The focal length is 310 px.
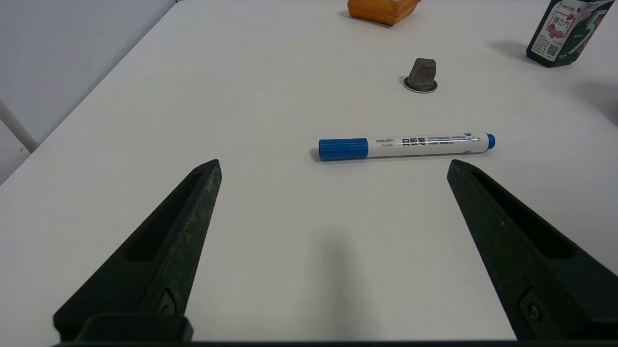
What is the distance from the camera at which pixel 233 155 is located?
257mm

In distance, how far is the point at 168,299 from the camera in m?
0.076

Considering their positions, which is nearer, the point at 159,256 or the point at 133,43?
the point at 159,256

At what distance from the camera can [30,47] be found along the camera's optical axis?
27.1cm

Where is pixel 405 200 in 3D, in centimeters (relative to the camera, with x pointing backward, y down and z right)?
(-22.2, 1.8, 6.9)

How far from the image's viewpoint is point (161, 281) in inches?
2.84

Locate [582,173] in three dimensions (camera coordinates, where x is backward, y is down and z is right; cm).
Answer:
(-23.8, -0.1, 21.2)

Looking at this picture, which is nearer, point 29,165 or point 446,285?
point 446,285

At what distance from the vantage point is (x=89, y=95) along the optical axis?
1.074 ft

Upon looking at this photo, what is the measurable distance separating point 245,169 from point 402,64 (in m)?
0.241

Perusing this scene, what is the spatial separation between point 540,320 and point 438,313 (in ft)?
0.333

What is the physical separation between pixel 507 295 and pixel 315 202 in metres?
0.145

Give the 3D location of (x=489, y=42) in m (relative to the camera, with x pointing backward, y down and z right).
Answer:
(-0.412, -0.178, 0.242)

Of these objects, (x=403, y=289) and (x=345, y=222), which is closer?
(x=403, y=289)

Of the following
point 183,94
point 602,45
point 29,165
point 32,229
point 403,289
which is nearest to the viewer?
point 403,289

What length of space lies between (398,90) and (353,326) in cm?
24.7

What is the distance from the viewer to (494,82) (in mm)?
338

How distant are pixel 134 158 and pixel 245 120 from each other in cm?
9.9

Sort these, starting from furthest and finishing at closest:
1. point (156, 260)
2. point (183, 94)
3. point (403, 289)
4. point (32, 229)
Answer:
point (183, 94) > point (32, 229) > point (403, 289) > point (156, 260)

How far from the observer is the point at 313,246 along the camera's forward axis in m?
0.196

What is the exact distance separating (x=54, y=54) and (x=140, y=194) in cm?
18.9

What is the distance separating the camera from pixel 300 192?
22.9cm

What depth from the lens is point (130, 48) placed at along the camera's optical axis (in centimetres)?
41.6
